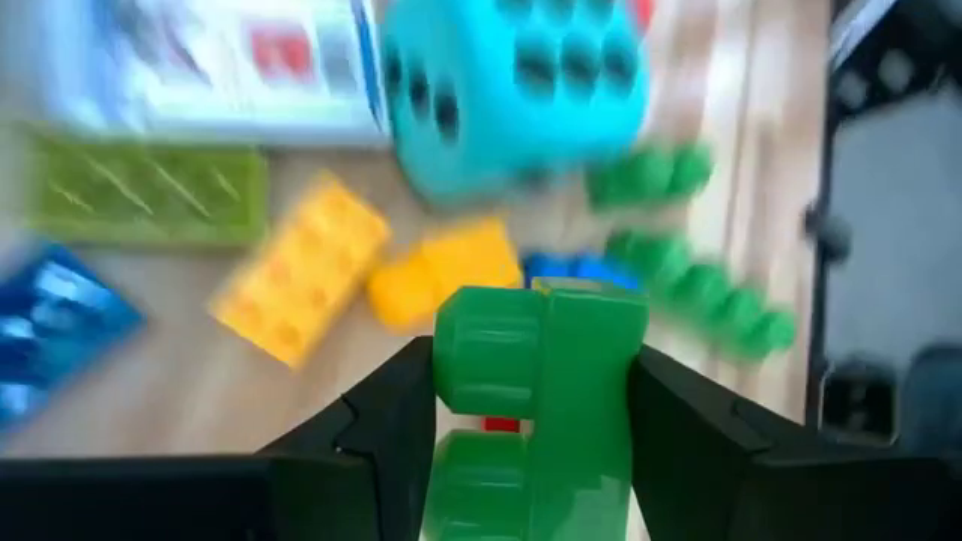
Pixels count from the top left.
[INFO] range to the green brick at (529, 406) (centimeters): 9.1
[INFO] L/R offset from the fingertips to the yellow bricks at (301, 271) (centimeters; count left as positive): 7.5
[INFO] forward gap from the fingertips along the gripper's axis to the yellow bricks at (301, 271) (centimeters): 6.5
